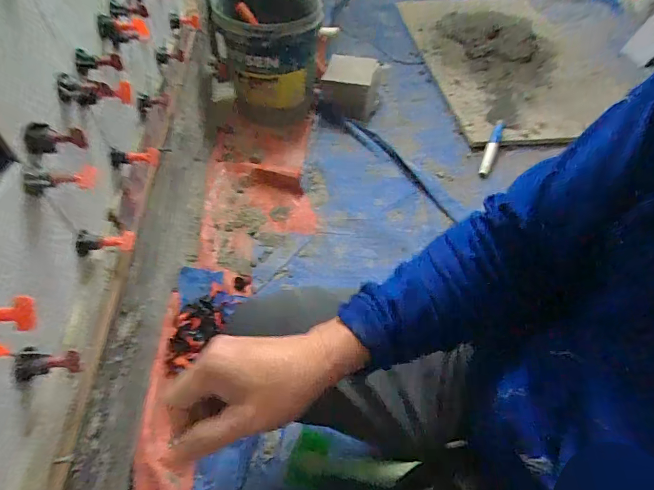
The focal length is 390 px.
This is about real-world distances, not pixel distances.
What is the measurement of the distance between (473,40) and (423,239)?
115.9cm

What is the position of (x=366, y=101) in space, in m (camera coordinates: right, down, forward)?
(0.146, -0.531, 1.442)

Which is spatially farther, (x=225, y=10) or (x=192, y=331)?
(x=225, y=10)

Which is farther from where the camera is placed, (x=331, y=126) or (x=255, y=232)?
(x=331, y=126)

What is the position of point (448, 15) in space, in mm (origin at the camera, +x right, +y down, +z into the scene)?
(590, -1114, 1891)

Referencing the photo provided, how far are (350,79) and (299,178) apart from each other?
446 millimetres

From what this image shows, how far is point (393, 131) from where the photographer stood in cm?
133.2

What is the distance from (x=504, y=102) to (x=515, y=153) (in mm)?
281

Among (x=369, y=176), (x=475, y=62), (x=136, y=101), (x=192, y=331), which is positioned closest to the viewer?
(x=136, y=101)

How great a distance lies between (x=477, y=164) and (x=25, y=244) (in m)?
1.198

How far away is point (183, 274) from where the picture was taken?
34.09 inches

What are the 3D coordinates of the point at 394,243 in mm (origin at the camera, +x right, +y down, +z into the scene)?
(176, -3, 1015)

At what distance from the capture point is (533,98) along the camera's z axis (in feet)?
4.803

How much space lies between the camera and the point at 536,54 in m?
1.733

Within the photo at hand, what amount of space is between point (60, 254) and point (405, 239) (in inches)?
30.94

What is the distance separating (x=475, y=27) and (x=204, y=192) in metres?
1.458

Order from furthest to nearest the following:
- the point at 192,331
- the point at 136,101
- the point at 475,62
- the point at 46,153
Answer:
the point at 475,62 > the point at 192,331 > the point at 136,101 > the point at 46,153

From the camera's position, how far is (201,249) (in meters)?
0.968

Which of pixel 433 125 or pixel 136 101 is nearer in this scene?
pixel 136 101

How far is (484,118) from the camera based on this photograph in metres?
1.366

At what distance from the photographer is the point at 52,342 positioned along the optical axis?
1.260ft

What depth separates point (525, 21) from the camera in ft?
6.298

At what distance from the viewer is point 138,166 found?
23.94 inches
